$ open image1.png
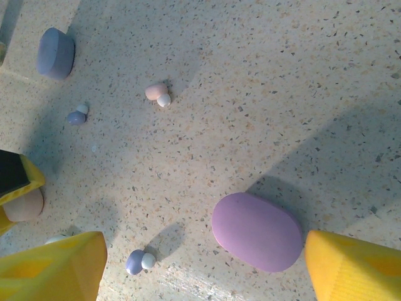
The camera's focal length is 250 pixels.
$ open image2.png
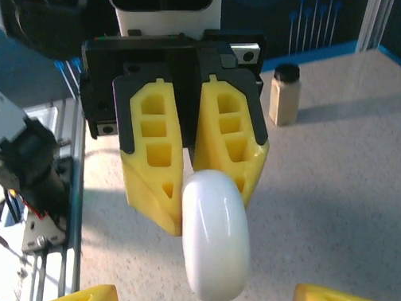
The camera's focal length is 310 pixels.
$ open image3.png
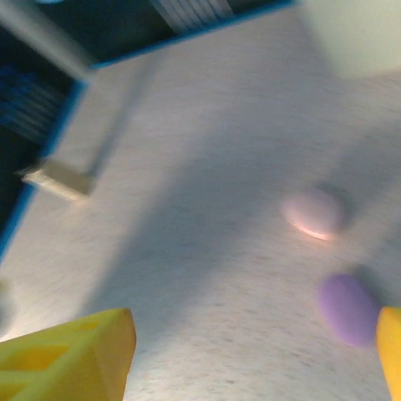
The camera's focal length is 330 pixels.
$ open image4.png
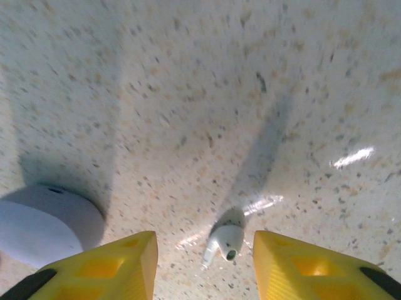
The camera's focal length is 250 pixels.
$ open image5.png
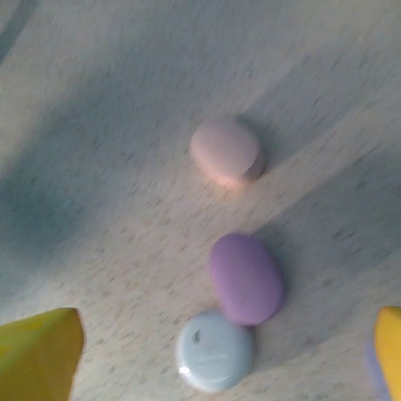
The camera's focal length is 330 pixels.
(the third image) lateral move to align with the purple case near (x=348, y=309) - 7.6 cm right
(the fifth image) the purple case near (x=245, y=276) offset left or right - 1.2 cm right
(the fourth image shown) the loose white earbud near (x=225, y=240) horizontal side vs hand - right
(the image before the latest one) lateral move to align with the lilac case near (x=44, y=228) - 7.7 cm left
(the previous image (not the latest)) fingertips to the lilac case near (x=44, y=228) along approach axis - 2.0 cm
